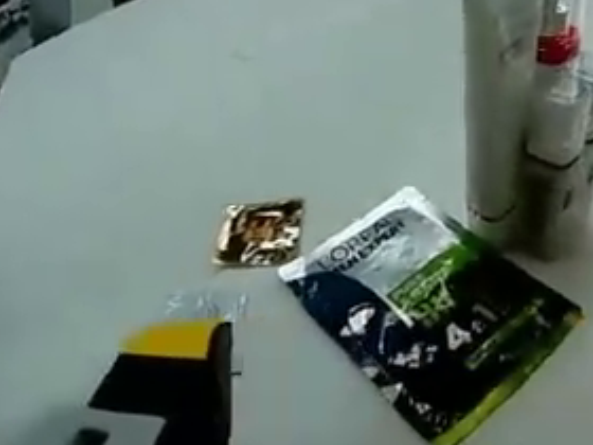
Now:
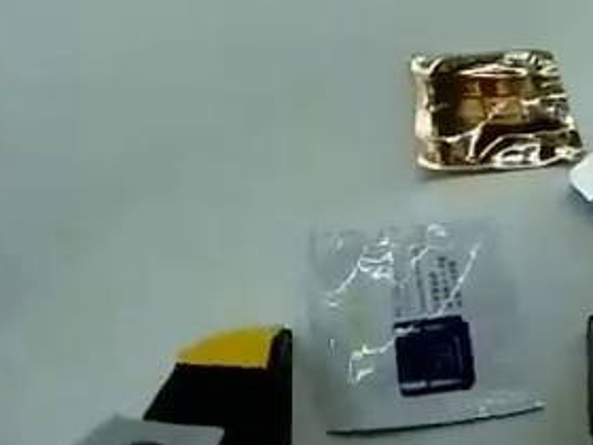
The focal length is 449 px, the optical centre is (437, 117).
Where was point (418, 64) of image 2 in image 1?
[230, 209]
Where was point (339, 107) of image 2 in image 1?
[189, 234]
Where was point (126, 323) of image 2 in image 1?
[84, 330]
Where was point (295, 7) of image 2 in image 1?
[181, 174]
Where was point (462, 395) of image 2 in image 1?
hidden
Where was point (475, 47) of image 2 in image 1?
[266, 198]
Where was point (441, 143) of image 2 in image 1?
[228, 252]
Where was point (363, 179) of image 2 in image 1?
[191, 269]
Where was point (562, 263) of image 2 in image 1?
[265, 313]
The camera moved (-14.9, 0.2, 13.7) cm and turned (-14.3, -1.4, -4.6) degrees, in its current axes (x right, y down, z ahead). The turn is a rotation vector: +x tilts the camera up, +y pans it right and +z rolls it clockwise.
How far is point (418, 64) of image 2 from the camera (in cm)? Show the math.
Match in image 1: (230, 209)
Lens distortion: too large to triangulate
Depth ~ 19.5 cm
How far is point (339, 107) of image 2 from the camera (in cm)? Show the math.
Match in image 1: (189, 234)
Lens distortion: too large to triangulate
Depth ~ 17.9 cm
